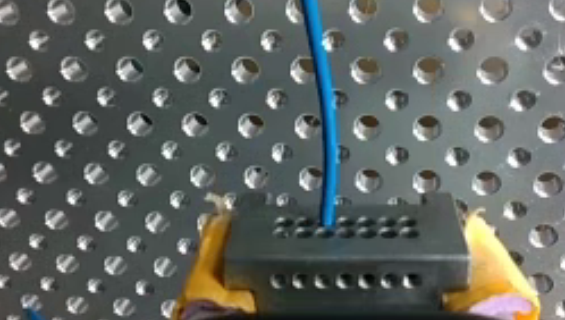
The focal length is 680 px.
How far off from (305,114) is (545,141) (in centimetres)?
8.0

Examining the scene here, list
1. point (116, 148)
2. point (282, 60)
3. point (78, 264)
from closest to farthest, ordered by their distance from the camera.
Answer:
point (282, 60), point (116, 148), point (78, 264)

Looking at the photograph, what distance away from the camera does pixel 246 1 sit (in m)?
0.22

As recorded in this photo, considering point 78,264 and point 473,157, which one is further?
point 78,264

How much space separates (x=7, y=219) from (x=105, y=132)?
6.0 centimetres

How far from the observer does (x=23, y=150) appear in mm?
259

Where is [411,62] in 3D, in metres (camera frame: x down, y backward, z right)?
(-0.031, -0.215, 0.041)

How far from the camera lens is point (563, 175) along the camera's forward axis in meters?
0.22

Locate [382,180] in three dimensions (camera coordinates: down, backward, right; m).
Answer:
(0.007, -0.236, 0.035)

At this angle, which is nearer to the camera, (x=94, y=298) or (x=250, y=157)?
(x=250, y=157)

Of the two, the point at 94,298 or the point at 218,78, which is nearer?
the point at 218,78

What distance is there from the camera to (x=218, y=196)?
0.824 ft

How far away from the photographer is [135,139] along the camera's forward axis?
0.812 feet

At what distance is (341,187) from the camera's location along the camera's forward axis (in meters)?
0.24

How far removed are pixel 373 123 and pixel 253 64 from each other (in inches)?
1.80

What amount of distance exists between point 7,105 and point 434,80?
15.0 centimetres

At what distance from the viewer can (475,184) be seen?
0.760 ft

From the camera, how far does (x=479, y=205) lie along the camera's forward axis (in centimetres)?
23.2

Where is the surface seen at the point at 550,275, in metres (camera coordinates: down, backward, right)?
(0.041, -0.239, 0.096)

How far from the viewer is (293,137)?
23.5cm

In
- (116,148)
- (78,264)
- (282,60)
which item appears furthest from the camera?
(78,264)

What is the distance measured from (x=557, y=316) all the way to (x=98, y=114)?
0.18m

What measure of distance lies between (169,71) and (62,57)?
0.04 m
